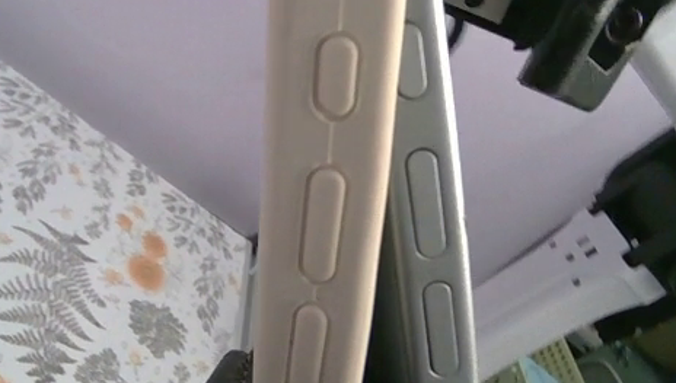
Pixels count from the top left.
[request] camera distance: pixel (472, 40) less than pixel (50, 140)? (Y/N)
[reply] N
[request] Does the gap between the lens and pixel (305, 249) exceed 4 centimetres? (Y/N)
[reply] Y
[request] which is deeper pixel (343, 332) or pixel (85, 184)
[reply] pixel (85, 184)
